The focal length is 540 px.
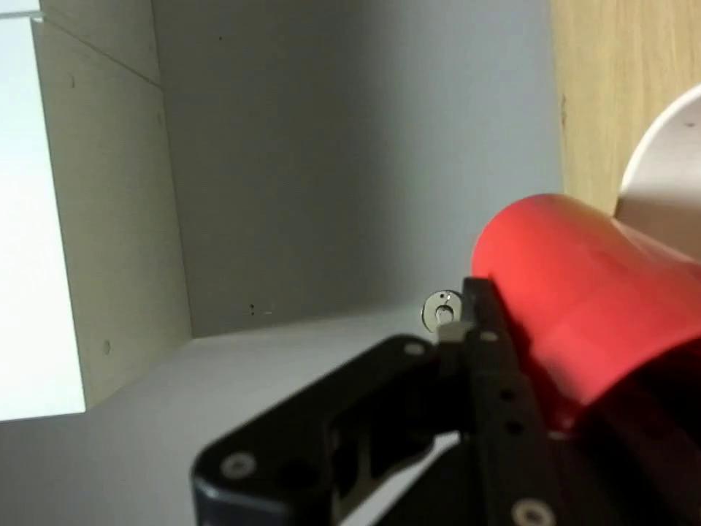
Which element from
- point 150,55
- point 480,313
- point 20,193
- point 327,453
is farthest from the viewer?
point 150,55

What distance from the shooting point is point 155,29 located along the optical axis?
0.867 meters

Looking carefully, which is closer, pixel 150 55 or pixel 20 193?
pixel 20 193

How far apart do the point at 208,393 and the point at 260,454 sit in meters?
0.887

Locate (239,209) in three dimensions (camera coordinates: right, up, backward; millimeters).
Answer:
(-181, 88, -894)

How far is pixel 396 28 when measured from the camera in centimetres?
85.9

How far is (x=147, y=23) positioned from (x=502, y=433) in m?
0.908

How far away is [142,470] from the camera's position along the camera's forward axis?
93.6cm

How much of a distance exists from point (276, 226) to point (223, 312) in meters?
0.169

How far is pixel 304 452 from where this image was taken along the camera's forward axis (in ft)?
0.284

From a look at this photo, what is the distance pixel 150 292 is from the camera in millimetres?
770

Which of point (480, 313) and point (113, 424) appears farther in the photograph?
point (113, 424)

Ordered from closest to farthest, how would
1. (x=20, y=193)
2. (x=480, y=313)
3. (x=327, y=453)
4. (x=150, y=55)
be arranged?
(x=327, y=453)
(x=480, y=313)
(x=20, y=193)
(x=150, y=55)

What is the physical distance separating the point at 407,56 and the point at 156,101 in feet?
1.307

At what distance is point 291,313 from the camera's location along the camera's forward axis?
91.0cm

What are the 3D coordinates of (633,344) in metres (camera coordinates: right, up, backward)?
(0.053, -0.015, -0.097)

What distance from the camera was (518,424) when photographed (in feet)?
0.284

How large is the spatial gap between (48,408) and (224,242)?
37.6cm

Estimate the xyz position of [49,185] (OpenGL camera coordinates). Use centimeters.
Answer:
(-30.6, 7.9, -56.9)

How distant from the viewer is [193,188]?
891 millimetres

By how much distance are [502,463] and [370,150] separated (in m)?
0.832

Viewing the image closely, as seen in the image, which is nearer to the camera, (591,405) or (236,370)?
(591,405)

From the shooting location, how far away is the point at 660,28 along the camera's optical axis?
0.290m
